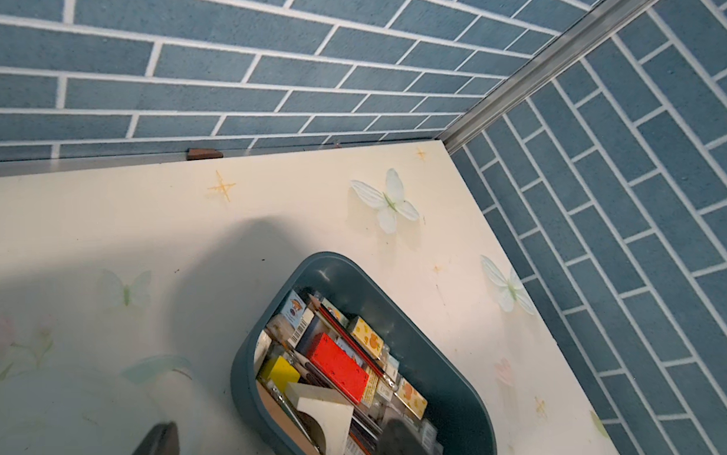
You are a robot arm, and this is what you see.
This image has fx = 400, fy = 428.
Between the blue-grey oval tray seen at column 459, row 405 and the spot at column 66, row 212, the more distant from the lens is the blue-grey oval tray seen at column 459, row 405.
The depth of the spot at column 323, row 143 is 56.0 centimeters.
By my estimate, the spot at column 86, row 229 is 29.7 centimeters from the camera.
